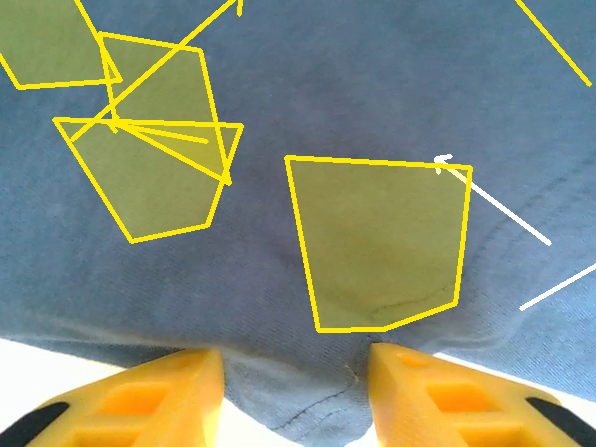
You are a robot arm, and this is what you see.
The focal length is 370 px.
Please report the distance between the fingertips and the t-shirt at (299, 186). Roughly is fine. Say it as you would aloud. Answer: Four centimetres.
